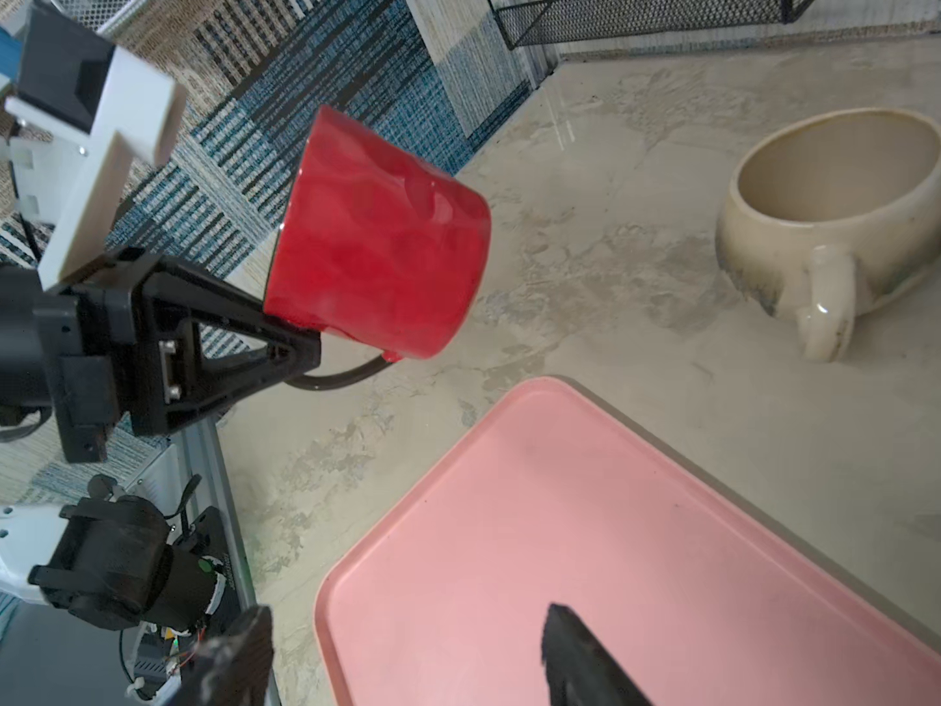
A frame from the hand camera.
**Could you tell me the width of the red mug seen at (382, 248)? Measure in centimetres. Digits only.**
8.2

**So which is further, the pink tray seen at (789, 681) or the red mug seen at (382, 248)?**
pink tray

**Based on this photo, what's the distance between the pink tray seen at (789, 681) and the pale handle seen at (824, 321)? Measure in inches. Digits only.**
6.4

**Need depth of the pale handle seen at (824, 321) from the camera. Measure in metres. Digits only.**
0.215

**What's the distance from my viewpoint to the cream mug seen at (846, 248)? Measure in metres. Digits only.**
0.218

